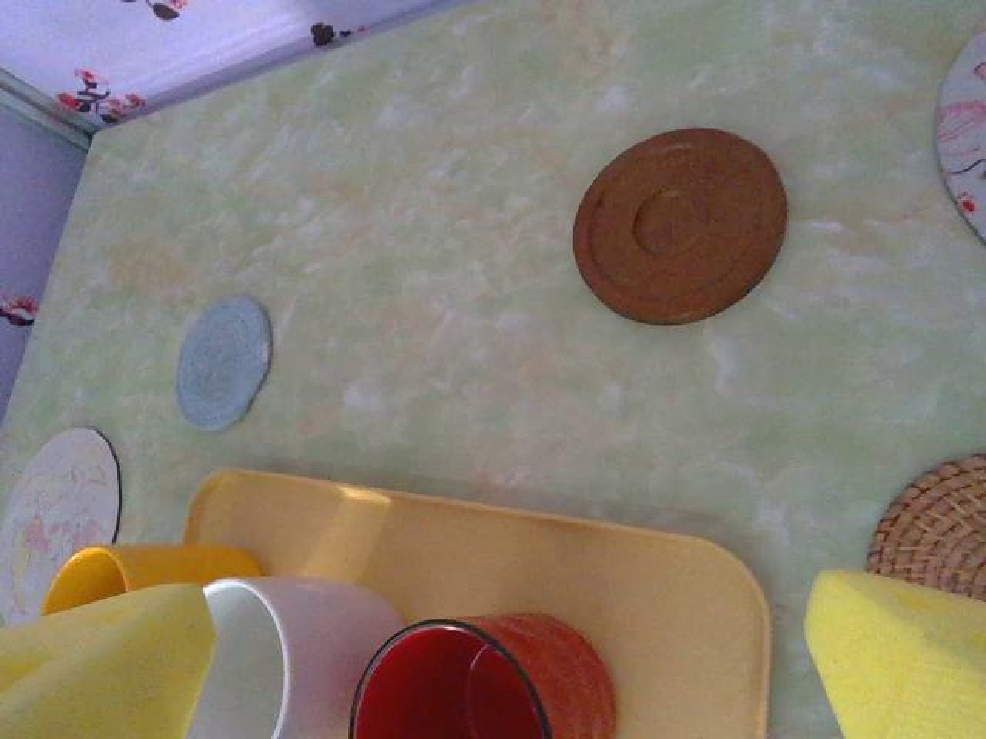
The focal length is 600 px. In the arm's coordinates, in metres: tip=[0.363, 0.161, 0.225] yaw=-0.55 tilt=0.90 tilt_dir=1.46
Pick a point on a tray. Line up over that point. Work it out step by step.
Tray: at (669, 607)
Spot straight below the gripper: (729, 589)
Error right in the image ≈ -0.027 m
Error up in the image ≈ -0.007 m
Image right, in the arm's axes = (cos(yaw), sin(yaw)) = (cos(-0.55), sin(-0.55)) = (0.853, -0.523)
Image up, in the arm's axes = (-sin(yaw), cos(yaw)) = (0.523, 0.853)
Move = error right * image right + error up * image up = -0.027 * (0.853, -0.523) + (-0.007) * (0.523, 0.853) = (-0.027, 0.008) m
Goal = tip + move = (0.363, 0.161) + (-0.027, 0.008) = (0.336, 0.169) m
Length of the move = sqrt((-0.027)^2 + 0.008^2) = 0.028 m
Lined up to begin with (within 0.02 m)? 0.028 >= 0.02, so no
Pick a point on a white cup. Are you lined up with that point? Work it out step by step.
White cup: at (299, 639)
Spot straight below the gripper: (729, 589)
Error right in the image ≈ -0.158 m
Error up in the image ≈ -0.017 m
Image right, in the arm's axes = (cos(yaw), sin(yaw)) = (cos(-0.55), sin(-0.55)) = (0.853, -0.523)
Image up, in the arm's axes = (-sin(yaw), cos(yaw)) = (0.523, 0.853)
Move = error right * image right + error up * image up = -0.158 * (0.853, -0.523) + (-0.017) * (0.523, 0.853) = (-0.144, 0.068) m
Goal = tip + move = (0.363, 0.161) + (-0.144, 0.068) = (0.219, 0.229) m
Length of the move = sqrt((-0.144)^2 + 0.068^2) = 0.159 m
Lined up (within 0.02 m)? 0.159 >= 0.02, so no
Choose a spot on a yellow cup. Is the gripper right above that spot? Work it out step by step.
Yellow cup: at (97, 573)
Spot straight below the gripper: (729, 589)
Error right in the image ≈ -0.333 m
Error up in the image ≈ 0.013 m
Image right, in the arm's axes = (cos(yaw), sin(yaw)) = (cos(-0.55), sin(-0.55)) = (0.853, -0.523)
Image up, in the arm's axes = (-sin(yaw), cos(yaw)) = (0.523, 0.853)
Move = error right * image right + error up * image up = -0.333 * (0.853, -0.523) + 0.013 * (0.523, 0.853) = (-0.277, 0.185) m
Goal = tip + move = (0.363, 0.161) + (-0.277, 0.185) = (0.086, 0.346) m
Length of the move = sqrt((-0.277)^2 + 0.185^2) = 0.333 m
Lined up (within 0.02 m)? 0.333 >= 0.02, so no
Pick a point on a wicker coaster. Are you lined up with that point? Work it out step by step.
Wicker coaster: at (929, 538)
Spot straight below the gripper: (729, 589)
Error right in the image ≈ 0.078 m
Error up in the image ≈ 0.017 m
Image right, in the arm's axes = (cos(yaw), sin(yaw)) = (cos(-0.55), sin(-0.55)) = (0.853, -0.523)
Image up, in the arm's axes = (-sin(yaw), cos(yaw)) = (0.523, 0.853)
Move = error right * image right + error up * image up = 0.078 * (0.853, -0.523) + 0.017 * (0.523, 0.853) = (0.075, -0.026) m
Goal = tip + move = (0.363, 0.161) + (0.075, -0.026) = (0.438, 0.135) m
Length of the move = sqrt(0.075^2 + (-0.026)^2) = 0.079 m
Lined up (within 0.02 m)? 0.079 >= 0.02, so no
